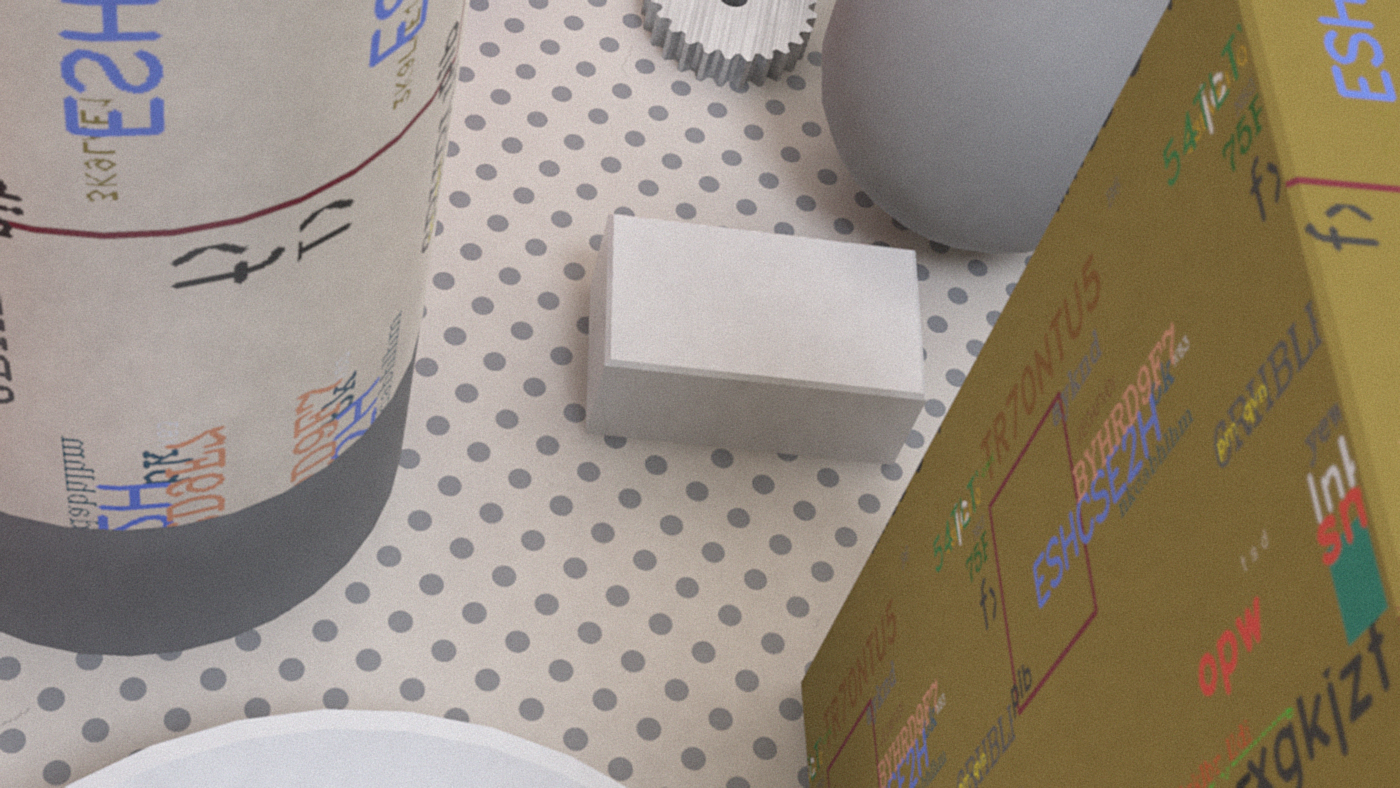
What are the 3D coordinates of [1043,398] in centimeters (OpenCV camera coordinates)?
(4.0, 0.1, 24.1)

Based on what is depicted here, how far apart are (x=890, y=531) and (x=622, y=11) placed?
16.1cm

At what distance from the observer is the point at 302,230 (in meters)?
0.250

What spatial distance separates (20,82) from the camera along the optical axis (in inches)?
8.44

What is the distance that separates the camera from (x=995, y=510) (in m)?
0.255

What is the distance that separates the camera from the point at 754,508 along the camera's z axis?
361 millimetres

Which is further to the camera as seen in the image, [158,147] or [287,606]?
[287,606]

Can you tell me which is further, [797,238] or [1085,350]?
[797,238]

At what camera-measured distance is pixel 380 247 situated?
26.9cm

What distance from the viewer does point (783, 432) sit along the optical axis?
0.362 metres

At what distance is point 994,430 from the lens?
0.257 m

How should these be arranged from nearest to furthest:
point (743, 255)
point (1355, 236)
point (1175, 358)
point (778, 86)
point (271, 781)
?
1. point (1355, 236)
2. point (1175, 358)
3. point (271, 781)
4. point (743, 255)
5. point (778, 86)

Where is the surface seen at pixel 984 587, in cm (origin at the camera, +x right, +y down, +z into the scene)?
(3.5, 2.4, 25.7)

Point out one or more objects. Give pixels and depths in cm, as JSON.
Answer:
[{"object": "block", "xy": [753, 341], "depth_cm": 35.2}]

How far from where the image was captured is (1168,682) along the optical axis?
20.2cm

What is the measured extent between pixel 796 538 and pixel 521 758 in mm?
79

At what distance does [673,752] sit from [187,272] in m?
0.126

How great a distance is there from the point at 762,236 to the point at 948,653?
116mm
